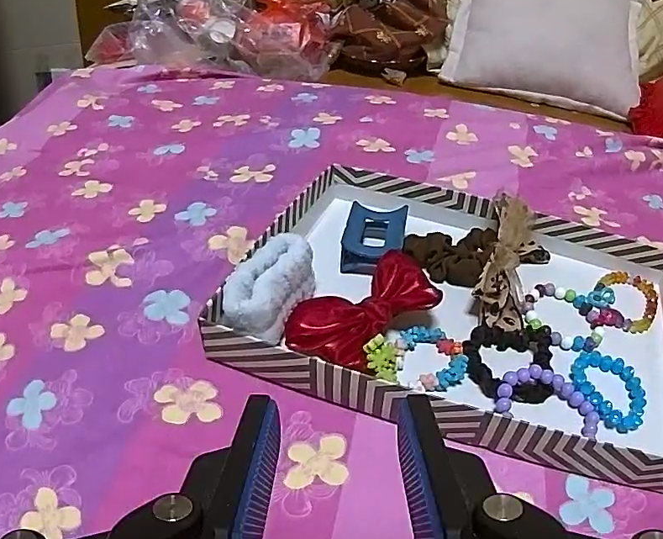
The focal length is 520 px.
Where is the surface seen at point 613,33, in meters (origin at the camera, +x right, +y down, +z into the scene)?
(0.576, -0.490, 0.871)

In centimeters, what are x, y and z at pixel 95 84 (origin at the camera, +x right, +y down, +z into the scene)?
(-38.0, -29.7, 73.2)

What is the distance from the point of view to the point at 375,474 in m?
0.274

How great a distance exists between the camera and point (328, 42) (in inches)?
36.68

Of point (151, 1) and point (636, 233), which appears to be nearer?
point (636, 233)

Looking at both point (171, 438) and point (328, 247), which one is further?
point (328, 247)

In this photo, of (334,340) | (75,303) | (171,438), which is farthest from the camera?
(75,303)

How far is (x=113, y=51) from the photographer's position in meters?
0.914

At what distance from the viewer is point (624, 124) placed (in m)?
0.846

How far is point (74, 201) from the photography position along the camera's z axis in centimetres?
49.8

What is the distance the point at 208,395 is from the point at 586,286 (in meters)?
0.314

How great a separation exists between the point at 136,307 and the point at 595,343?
345 mm

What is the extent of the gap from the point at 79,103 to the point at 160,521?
0.741 metres

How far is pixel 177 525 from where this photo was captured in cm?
7.3

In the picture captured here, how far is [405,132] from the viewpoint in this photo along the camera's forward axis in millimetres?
644

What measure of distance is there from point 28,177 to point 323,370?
47.3 cm

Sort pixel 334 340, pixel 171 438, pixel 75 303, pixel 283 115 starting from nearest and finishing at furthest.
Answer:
pixel 171 438, pixel 334 340, pixel 75 303, pixel 283 115

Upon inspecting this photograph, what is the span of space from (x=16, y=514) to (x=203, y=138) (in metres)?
0.486

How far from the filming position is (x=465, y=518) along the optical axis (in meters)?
0.077

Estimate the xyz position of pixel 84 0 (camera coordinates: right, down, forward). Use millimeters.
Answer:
(-702, -763, 1202)

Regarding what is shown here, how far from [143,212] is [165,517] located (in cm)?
44.8

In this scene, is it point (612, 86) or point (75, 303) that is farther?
point (612, 86)

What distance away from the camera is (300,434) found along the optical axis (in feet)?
0.966
